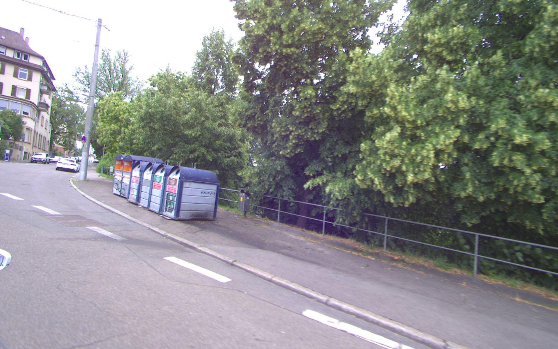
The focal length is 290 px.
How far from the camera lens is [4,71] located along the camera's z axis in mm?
49329

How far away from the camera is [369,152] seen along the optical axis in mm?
6964

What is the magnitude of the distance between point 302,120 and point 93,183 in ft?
55.9

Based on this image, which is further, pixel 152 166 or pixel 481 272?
pixel 152 166

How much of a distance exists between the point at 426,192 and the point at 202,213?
22.3 ft

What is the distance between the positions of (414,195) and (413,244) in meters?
2.56

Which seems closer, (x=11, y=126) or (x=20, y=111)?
(x=11, y=126)

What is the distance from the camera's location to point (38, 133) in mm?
55884

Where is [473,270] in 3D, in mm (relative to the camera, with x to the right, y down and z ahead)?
(4420, 1941, 6568)

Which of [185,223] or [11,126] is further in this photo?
[11,126]

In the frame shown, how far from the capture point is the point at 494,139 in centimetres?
557

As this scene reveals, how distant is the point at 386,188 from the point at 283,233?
3.98 meters

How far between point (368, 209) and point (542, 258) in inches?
144

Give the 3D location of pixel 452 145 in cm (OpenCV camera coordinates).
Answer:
(334, -68, 556)

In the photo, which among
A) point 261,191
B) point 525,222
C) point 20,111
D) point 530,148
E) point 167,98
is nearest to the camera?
point 530,148

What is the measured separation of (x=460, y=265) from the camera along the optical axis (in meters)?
7.54

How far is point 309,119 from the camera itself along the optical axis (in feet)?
29.5

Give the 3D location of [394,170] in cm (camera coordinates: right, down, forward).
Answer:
(242, -24, 608)

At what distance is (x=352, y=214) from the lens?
843cm

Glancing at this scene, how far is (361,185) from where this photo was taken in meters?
6.77

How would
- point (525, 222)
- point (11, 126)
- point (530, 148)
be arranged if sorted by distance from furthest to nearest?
point (11, 126)
point (525, 222)
point (530, 148)

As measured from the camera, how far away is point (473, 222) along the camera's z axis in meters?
6.28

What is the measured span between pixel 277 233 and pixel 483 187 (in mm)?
5542
